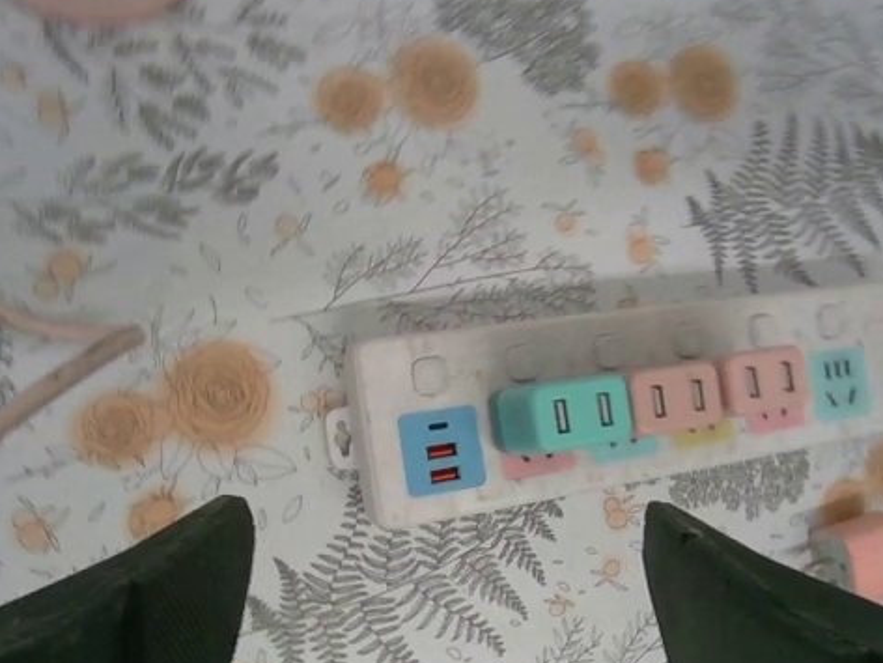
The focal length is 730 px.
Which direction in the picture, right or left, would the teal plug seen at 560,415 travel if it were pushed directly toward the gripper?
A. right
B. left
B. left

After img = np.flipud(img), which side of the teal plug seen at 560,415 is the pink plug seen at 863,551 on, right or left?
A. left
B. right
B. right

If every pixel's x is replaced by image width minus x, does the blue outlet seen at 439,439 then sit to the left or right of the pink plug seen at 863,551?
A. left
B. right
B. right

